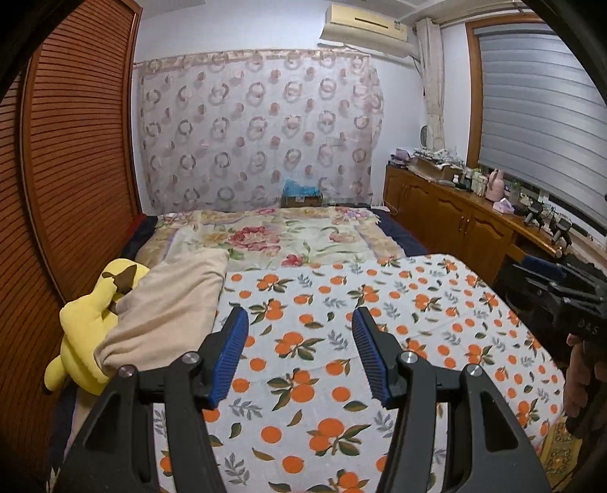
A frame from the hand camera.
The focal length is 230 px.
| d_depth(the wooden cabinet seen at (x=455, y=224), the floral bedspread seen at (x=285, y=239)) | 0.21 m |
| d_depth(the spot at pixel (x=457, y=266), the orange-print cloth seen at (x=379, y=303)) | 0.10 m |
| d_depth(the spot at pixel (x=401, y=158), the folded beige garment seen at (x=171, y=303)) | 1.67 m |
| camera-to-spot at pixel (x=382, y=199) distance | 2.36 m |
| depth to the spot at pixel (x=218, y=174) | 1.93 m |
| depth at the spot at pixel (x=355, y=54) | 1.56 m |
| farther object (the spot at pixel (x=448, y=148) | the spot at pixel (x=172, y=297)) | the spot at pixel (x=448, y=148) |
